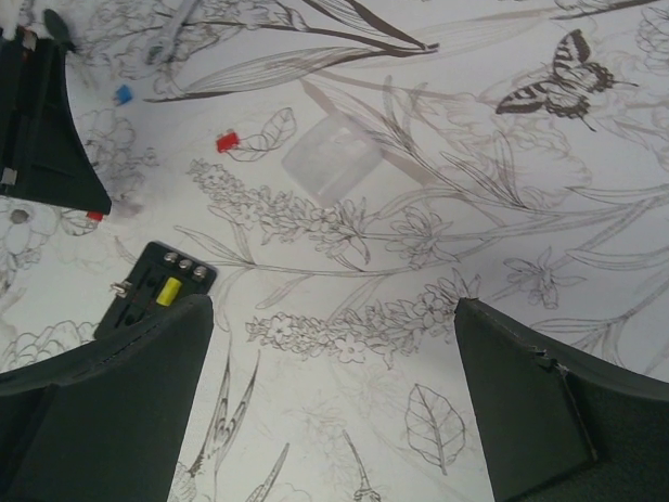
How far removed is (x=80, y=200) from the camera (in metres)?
0.31

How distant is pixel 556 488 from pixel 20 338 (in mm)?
401

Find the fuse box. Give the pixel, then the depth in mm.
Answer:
(157,291), 304 mm

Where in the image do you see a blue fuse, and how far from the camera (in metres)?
(123, 94), 0.417 metres

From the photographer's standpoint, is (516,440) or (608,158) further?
(608,158)

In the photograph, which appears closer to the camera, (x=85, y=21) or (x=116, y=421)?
(x=116, y=421)

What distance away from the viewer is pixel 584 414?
72 mm

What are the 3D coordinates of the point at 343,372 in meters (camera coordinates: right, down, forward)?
(0.006, 0.078, 0.271)

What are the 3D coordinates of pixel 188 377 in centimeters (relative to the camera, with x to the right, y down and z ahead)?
(-4.3, 3.8, 12.6)

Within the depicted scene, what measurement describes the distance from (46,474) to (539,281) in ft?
0.85

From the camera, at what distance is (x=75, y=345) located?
330 mm

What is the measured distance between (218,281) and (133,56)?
0.28 metres

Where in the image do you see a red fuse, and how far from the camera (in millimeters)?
(226, 141), 361 millimeters

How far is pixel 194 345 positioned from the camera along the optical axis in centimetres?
13.1

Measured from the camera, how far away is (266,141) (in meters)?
0.35

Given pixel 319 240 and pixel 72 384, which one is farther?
pixel 319 240

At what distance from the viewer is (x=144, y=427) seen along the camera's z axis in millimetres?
98

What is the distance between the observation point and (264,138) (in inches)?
13.95

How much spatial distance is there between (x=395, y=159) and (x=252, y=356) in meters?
0.17

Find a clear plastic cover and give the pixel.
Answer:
(331, 157)

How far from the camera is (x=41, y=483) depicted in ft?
0.22
